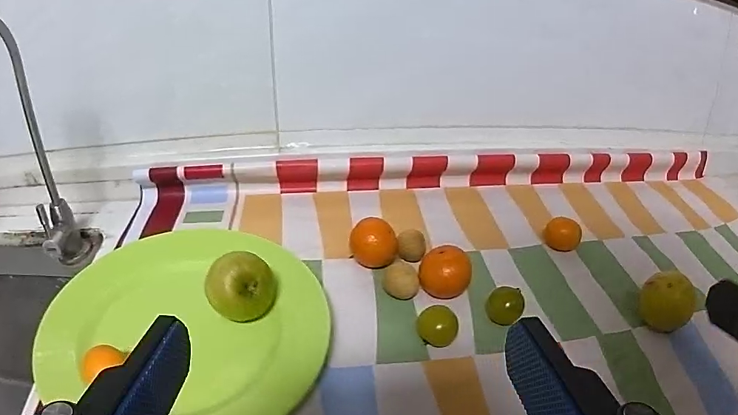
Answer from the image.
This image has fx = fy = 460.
When passing the orange fruit at 445,269 over to the green apple at 239,282, does the object travel leftward in the photo? Answer in JSON. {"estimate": "yes"}
Which half of the frame is the better place to drop a tool that must not touch the green apple at 239,282, left or right? Answer in JSON. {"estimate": "right"}
